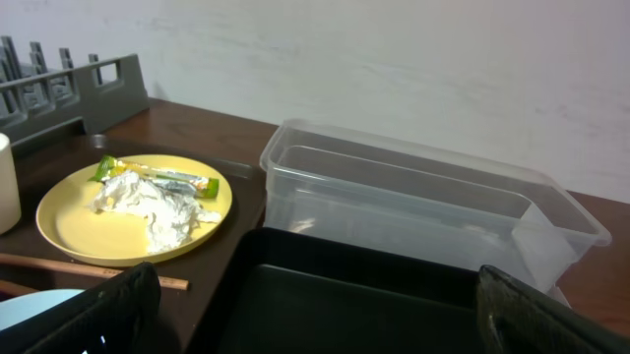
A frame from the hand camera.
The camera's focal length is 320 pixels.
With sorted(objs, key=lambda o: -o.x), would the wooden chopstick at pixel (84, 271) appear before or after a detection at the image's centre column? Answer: after
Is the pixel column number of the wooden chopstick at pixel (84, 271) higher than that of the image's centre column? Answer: no
